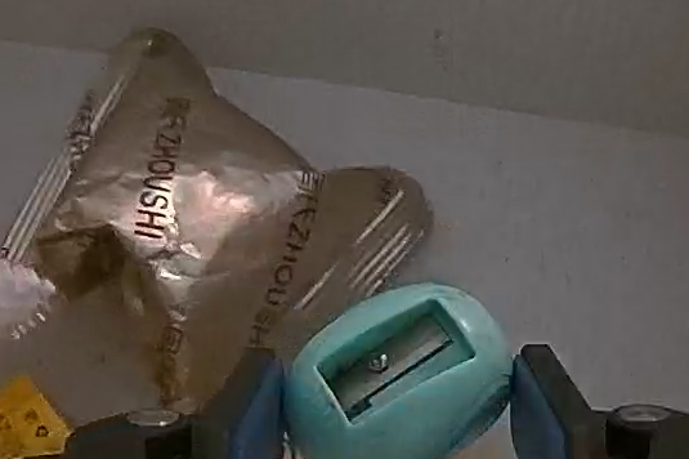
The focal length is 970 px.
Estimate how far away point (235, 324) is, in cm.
20.6
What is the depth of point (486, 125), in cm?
27.4
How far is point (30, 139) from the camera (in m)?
0.277
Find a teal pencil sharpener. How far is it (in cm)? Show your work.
Location: (408, 373)
Opposite edges: (302, 453), (491, 316)
Size in the image = sqrt((491 - 302)^2 + (453 - 316)^2) = 233 px
Real size ≈ 3.4 cm
Depth = focal length * real size / size in the image = 970 * 3.4 / 233 = 14.2 cm
